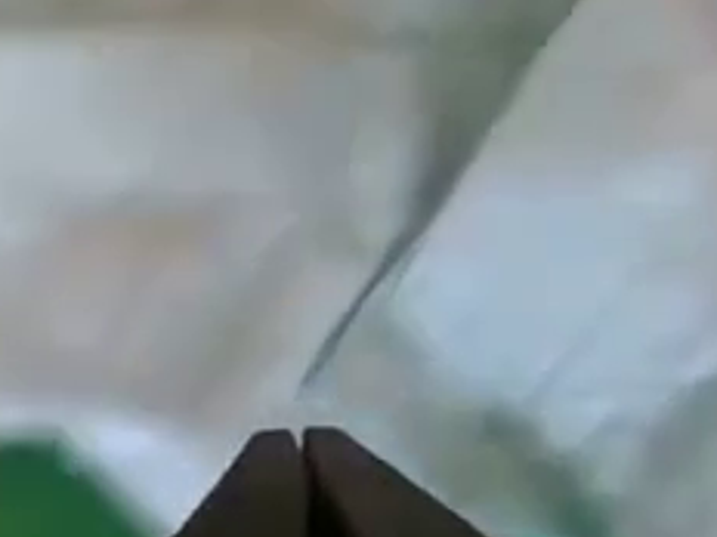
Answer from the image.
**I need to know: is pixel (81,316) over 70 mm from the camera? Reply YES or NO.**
YES

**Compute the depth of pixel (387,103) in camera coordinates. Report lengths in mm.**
169 mm

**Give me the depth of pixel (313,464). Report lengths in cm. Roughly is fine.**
10 cm

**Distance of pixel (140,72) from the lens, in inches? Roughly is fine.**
6 in

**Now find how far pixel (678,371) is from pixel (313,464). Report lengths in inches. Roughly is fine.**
4 in

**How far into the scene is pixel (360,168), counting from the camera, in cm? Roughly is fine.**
17 cm

